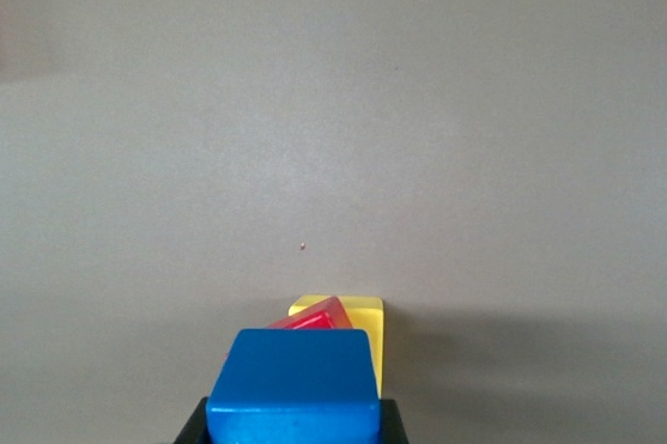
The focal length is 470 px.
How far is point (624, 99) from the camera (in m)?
0.267
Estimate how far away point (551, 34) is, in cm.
26.8
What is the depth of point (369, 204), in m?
0.282
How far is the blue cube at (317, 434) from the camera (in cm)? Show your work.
True size ≈ 4.9 cm
Edge pixels: (210, 434), (379, 434)
Size in pixels = 379 - 210 = 169 px
Distance = focal length * true size / size in pixels = 470 * 4.9 / 169 = 13.6 cm
